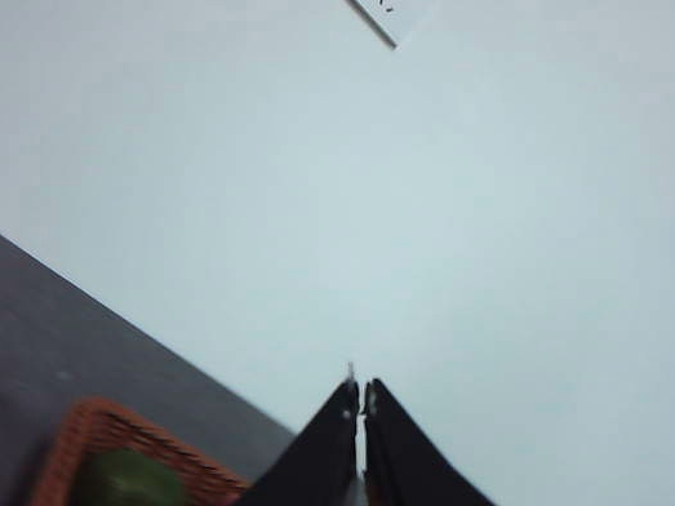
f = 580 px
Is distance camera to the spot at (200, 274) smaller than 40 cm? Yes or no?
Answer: No
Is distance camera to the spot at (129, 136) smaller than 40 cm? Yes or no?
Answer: No
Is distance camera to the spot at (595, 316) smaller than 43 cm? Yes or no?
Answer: No
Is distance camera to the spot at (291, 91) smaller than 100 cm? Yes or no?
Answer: Yes
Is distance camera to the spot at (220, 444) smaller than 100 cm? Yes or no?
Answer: Yes
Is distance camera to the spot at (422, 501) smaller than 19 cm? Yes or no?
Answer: Yes
